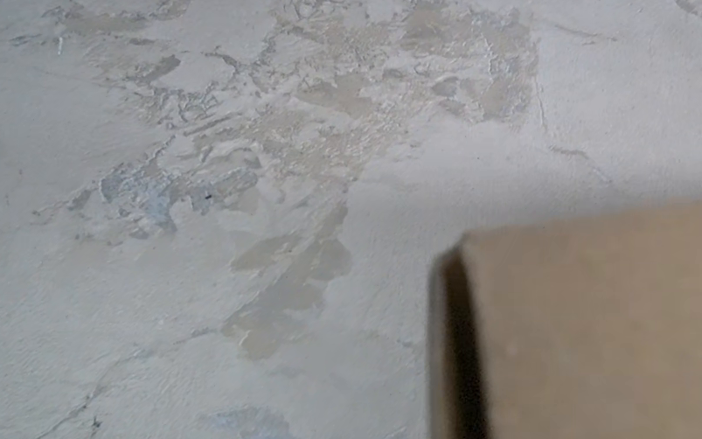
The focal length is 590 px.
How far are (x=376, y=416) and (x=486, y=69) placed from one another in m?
0.178

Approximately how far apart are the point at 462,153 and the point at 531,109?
0.044 meters

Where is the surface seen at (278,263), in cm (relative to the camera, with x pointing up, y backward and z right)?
(-1.8, -26.0, -2.8)

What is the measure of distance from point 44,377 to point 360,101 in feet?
0.563

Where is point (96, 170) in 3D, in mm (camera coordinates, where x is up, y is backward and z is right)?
(18, -301, -108)

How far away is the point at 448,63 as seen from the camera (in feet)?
1.024

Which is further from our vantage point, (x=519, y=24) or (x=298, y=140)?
(x=519, y=24)

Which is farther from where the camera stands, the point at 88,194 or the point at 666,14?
the point at 666,14

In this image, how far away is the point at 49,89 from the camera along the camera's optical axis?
0.333m

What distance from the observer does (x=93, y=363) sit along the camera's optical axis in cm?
24.8

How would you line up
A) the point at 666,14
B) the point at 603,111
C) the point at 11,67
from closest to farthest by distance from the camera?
1. the point at 603,111
2. the point at 666,14
3. the point at 11,67

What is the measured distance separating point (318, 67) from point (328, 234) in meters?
0.095

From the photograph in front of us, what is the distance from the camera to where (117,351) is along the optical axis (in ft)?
0.816

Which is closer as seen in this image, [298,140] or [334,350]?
[334,350]

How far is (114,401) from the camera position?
23.8 cm

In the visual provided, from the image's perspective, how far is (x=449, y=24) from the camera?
0.327 m

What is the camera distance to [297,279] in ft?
0.834

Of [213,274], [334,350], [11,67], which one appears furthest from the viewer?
[11,67]

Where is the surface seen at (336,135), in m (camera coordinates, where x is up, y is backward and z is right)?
(0.036, -0.295, -0.004)

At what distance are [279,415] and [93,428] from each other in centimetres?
6.5

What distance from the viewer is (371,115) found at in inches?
11.75

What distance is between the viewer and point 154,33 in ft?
1.140

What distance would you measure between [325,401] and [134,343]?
0.078 meters
